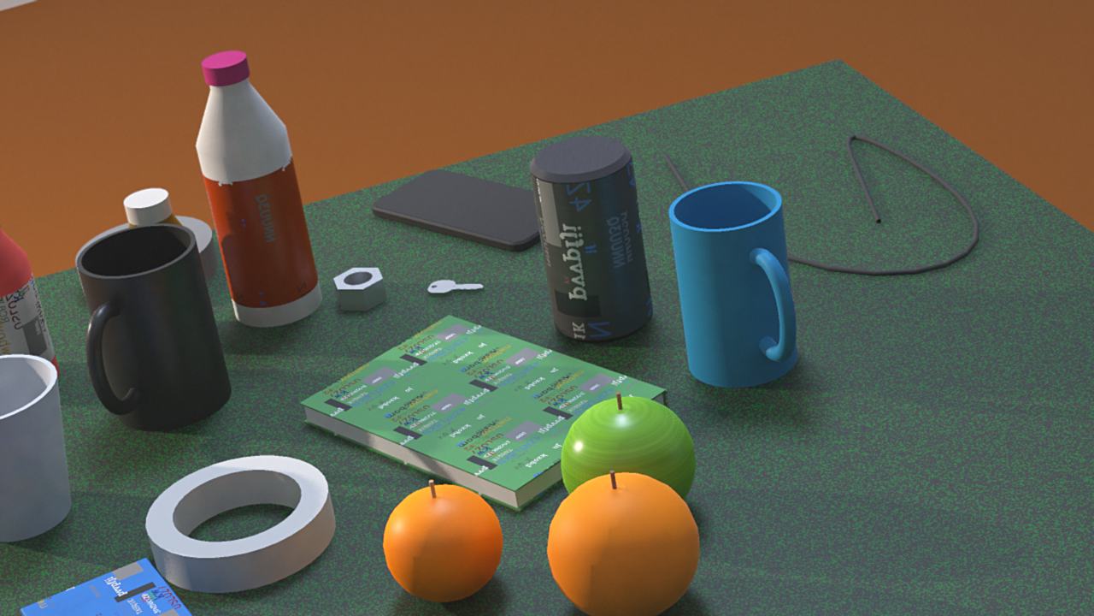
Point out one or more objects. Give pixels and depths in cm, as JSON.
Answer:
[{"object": "book", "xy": [471, 408], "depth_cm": 139.4}, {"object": "can", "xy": [591, 239], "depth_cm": 143.5}]

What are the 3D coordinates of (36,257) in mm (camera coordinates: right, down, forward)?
(-826, -81, 3655)

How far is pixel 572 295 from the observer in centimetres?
145.9

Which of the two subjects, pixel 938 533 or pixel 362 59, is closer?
pixel 938 533

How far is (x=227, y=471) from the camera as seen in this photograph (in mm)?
1349

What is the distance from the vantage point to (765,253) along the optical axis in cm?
134.5

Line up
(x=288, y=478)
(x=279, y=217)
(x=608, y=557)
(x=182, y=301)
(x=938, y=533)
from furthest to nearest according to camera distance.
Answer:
(x=279, y=217)
(x=182, y=301)
(x=288, y=478)
(x=938, y=533)
(x=608, y=557)

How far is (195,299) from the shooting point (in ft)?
4.704

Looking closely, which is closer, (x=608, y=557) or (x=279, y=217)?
(x=608, y=557)

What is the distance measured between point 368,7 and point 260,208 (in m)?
3.030

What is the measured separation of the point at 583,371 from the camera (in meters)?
1.414

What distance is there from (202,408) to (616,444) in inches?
13.40

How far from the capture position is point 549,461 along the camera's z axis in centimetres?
132.5

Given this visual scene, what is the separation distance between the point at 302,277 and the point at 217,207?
0.077m

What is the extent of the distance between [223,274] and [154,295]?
23.9 centimetres

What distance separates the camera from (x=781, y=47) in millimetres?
3999

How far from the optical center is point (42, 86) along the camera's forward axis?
436.4cm

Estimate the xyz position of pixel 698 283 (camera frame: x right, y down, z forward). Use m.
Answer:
(0.092, -0.015, 1.373)
